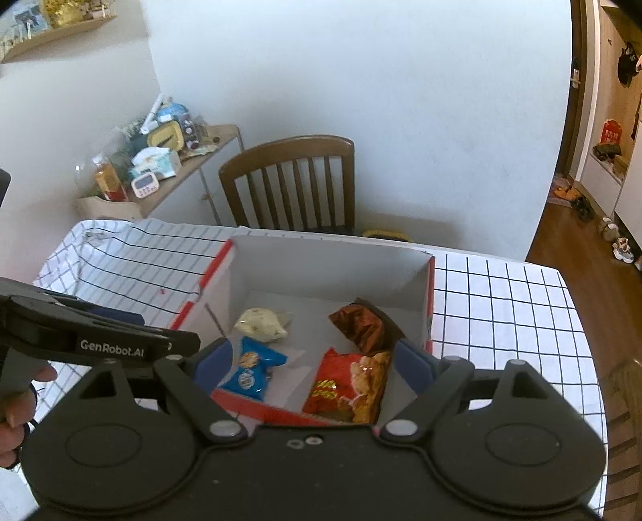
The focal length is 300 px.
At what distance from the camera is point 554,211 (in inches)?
70.16

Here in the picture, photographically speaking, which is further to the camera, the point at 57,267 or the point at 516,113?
the point at 516,113

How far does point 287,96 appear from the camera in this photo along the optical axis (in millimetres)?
968

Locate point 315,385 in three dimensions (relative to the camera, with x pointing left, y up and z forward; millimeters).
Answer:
(-1, -119, 302)

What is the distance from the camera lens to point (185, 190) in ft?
2.80

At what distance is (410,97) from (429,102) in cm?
6.9

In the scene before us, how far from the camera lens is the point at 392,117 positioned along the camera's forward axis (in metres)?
0.93

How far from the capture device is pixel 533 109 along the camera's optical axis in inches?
28.29

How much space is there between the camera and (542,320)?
1.188 ft

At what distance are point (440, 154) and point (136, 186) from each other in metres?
1.04

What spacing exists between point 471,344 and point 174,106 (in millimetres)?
1276

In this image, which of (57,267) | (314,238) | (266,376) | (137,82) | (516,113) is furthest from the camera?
(137,82)

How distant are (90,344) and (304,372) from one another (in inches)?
11.65

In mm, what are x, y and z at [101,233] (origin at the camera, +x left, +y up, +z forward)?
(587, 110, 665)

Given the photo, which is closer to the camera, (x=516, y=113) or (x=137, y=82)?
(x=516, y=113)

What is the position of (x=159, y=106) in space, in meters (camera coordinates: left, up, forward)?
(0.632, 0.680, 0.962)

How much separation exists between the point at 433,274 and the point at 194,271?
425mm

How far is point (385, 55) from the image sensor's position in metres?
0.78

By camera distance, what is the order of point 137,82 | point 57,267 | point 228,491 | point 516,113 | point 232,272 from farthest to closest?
point 137,82, point 516,113, point 57,267, point 232,272, point 228,491

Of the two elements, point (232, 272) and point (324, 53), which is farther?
point (324, 53)

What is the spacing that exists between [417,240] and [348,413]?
1137 mm

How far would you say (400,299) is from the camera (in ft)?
1.34

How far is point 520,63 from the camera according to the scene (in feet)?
2.05
